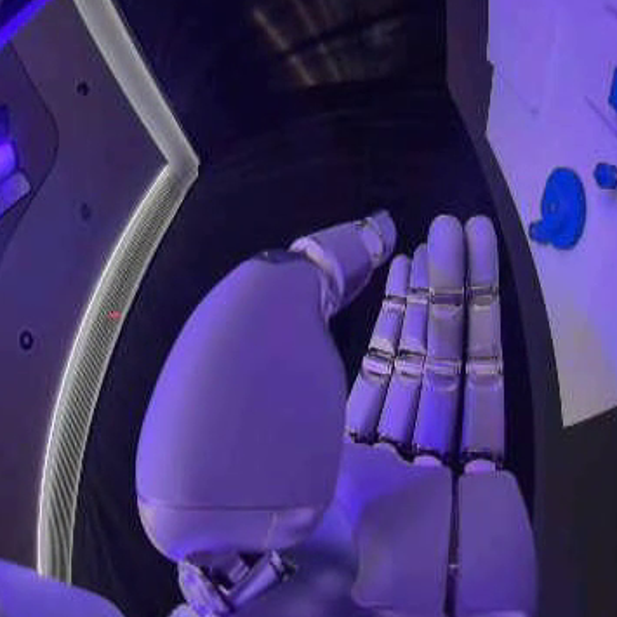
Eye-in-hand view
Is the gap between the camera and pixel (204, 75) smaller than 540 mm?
no
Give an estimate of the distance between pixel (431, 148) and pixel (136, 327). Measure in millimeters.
around 1548 mm
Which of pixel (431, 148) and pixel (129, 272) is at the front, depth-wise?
pixel (431, 148)
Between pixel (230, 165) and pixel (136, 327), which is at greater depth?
pixel (230, 165)
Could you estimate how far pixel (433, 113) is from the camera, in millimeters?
around 930 mm
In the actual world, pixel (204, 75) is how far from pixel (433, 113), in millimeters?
around 1453 mm
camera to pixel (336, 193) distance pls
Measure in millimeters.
around 912 mm
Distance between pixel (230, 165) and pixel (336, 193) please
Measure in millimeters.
around 886 mm
